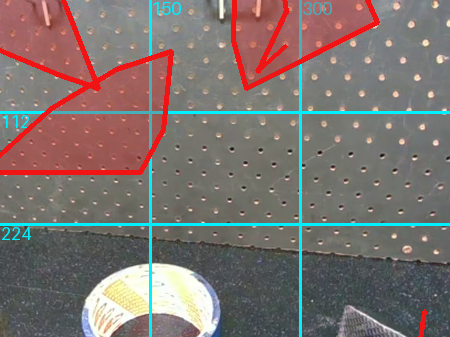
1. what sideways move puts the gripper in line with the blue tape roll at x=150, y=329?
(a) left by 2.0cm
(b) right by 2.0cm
a
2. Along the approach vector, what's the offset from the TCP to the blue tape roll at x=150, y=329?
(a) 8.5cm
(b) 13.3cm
b
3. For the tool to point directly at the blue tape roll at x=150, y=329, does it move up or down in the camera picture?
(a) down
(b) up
a
